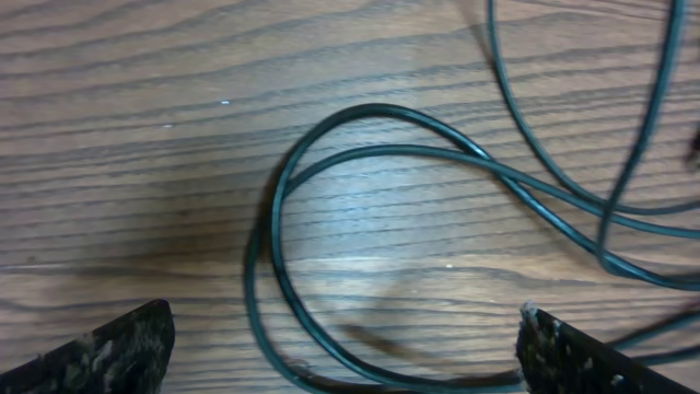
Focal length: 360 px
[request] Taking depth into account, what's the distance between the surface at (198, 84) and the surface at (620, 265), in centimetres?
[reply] 20.9
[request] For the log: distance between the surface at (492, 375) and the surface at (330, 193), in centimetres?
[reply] 10.8
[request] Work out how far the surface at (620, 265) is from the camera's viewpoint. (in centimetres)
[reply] 17.2
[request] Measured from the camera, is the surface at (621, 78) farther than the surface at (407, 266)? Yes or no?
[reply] yes
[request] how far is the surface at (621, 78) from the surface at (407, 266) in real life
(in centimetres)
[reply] 14.8
